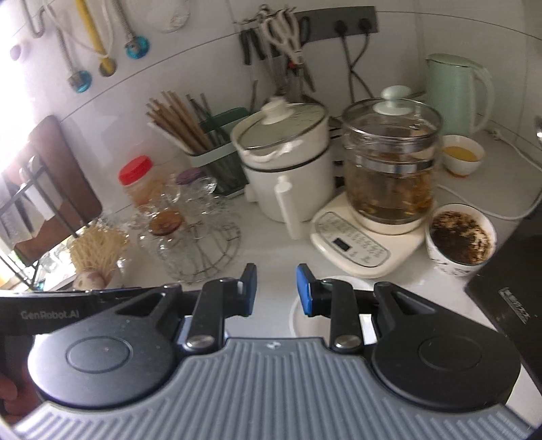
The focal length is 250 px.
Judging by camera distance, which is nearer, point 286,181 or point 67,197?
point 286,181

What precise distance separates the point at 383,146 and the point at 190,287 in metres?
0.388

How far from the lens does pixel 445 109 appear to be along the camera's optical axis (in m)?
0.472

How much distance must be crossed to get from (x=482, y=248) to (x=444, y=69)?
0.405 meters

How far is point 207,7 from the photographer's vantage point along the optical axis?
40.7cm

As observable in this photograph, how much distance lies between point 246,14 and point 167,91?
0.256 meters

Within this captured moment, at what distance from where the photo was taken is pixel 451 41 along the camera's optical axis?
0.503 meters

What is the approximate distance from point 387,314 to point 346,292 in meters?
0.020

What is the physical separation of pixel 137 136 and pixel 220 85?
23.4 centimetres

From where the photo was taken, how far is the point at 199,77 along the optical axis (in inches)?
19.63

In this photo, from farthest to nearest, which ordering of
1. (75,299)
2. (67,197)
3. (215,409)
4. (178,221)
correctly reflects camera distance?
(67,197) → (178,221) → (75,299) → (215,409)

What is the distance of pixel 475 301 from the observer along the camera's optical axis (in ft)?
0.860

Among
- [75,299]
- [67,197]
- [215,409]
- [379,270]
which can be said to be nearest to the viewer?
[215,409]

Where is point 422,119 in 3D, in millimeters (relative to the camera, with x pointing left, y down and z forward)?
(-191, -117, 269)

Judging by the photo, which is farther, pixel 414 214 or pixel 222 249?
pixel 222 249

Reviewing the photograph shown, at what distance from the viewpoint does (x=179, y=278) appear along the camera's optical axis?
444mm

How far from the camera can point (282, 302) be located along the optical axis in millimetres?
365

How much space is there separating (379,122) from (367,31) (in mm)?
486

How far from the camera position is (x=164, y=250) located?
38.4cm

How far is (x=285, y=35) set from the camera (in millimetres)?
399

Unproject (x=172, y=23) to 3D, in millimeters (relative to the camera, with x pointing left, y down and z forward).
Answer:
(223, -404, 396)

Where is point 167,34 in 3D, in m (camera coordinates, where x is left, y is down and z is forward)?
(0.236, -0.386, 0.413)

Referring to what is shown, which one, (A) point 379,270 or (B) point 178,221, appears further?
(B) point 178,221
